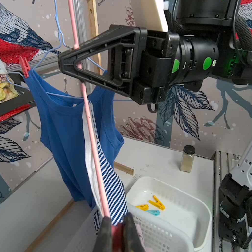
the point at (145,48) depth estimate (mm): 172
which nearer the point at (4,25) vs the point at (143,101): point at (143,101)
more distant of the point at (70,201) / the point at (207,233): point at (70,201)
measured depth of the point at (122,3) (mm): 714
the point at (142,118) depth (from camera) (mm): 932
